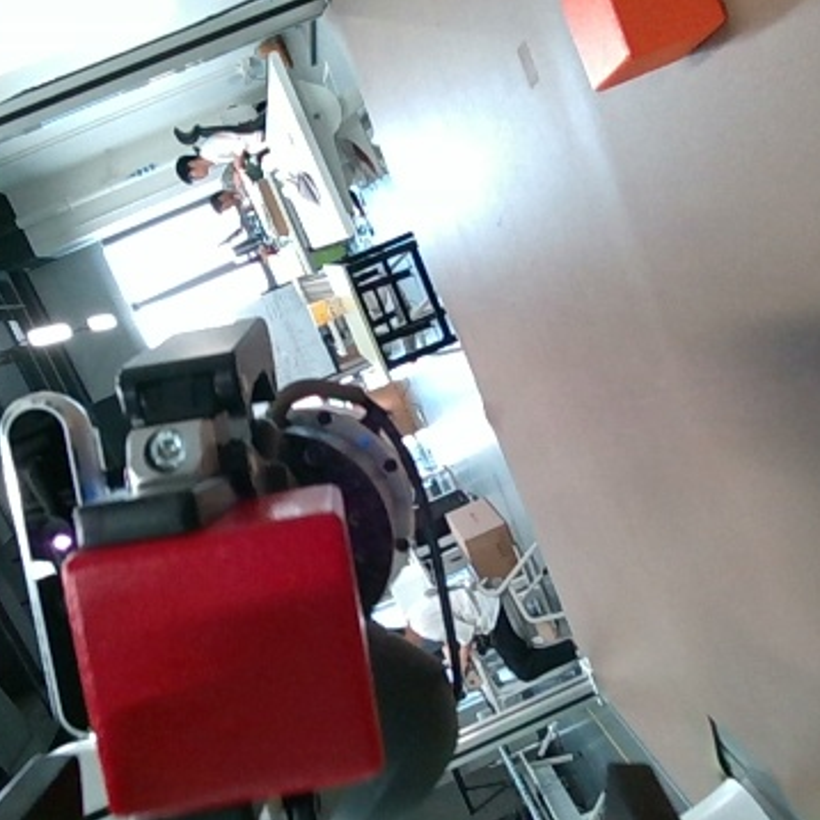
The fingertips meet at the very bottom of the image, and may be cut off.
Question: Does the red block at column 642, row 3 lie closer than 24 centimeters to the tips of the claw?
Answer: No

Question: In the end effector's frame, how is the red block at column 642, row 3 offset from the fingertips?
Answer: Right by 11.5 centimeters, up by 23.3 centimeters, forward by 25.0 centimeters

